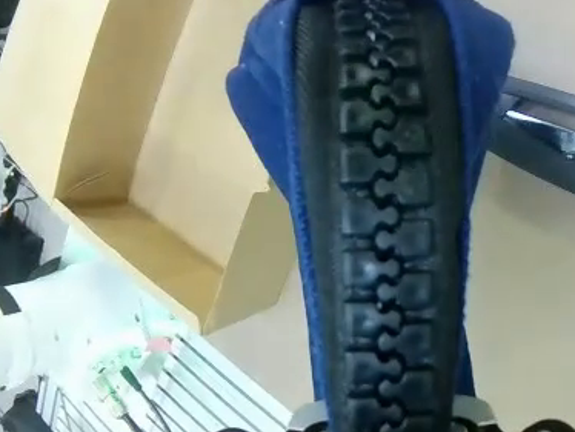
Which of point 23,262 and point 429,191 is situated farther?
point 23,262

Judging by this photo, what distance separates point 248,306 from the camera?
384 mm

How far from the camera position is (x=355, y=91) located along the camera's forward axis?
77 mm

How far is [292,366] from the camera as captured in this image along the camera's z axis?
423mm

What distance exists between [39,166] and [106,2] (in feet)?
0.51

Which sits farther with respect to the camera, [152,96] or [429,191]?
[152,96]

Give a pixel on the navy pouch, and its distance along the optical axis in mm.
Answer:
(377,159), 78 mm

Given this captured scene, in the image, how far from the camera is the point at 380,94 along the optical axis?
0.253 feet

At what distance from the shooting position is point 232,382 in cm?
64.2

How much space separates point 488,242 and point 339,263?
0.28 meters

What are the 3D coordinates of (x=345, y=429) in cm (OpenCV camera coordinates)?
(0.9, 3.4, 8.5)

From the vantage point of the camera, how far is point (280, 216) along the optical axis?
1.160ft

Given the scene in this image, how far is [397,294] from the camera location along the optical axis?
0.264 ft

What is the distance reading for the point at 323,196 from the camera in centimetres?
8.1

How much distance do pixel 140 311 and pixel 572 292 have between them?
1.749 feet

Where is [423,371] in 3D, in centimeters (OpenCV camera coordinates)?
(2.1, 2.4, 8.1)

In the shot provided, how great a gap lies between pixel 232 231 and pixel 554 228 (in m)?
0.24

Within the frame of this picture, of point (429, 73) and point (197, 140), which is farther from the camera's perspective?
point (197, 140)
